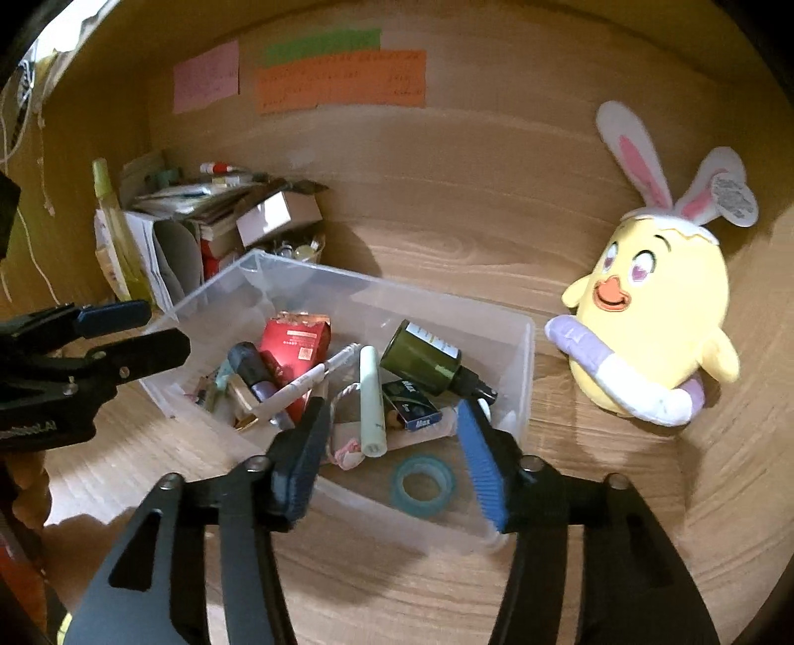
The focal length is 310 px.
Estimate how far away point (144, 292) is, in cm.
30.3
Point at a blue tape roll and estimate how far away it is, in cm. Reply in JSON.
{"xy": [420, 464], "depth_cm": 17.9}
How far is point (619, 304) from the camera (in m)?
0.180
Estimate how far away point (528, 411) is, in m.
0.146
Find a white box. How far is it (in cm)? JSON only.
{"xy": [285, 211], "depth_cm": 28.1}
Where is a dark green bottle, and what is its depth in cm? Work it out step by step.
Position in the image: (417, 356)
Edges: (430, 393), (456, 347)
Size in pixels = sqrt((456 - 430)**2 + (393 - 347)**2) = 53 px
Physical size ~ 4.0 cm
Depth = focal length * physical size / size in pixels = 310 * 4.0 / 53 = 23.4 cm
